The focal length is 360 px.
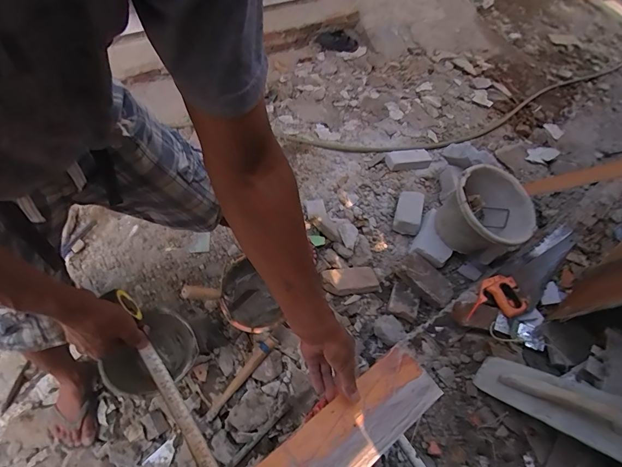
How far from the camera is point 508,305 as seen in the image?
1117 millimetres

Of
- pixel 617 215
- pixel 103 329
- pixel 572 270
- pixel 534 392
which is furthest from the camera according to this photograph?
pixel 617 215

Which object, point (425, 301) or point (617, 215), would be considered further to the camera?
point (617, 215)

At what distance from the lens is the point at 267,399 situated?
106.9 cm

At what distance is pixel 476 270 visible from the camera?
4.434 feet

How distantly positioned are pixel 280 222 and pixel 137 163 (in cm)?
41.4

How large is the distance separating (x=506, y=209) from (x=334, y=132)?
0.783m

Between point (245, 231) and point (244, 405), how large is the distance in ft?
2.689

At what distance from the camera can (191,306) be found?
120.7 cm

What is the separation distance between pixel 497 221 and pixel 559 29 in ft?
5.280

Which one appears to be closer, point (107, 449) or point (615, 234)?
point (107, 449)

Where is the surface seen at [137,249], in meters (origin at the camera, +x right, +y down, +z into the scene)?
(-0.619, 0.057, 1.268)

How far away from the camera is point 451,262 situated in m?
1.355

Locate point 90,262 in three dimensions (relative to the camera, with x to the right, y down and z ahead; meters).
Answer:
(-0.789, 0.102, 1.272)

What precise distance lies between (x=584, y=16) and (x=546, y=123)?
2.947 feet

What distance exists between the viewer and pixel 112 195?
2.196 ft

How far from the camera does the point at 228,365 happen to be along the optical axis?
1124 millimetres

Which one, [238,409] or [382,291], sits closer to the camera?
[238,409]

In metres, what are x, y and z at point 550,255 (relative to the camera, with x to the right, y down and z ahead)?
(0.863, 0.080, 1.280)

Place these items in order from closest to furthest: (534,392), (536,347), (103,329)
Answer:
(103,329) < (534,392) < (536,347)

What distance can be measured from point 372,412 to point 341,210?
36.77 inches

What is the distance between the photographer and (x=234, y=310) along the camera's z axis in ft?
3.555

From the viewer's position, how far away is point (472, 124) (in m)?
1.679
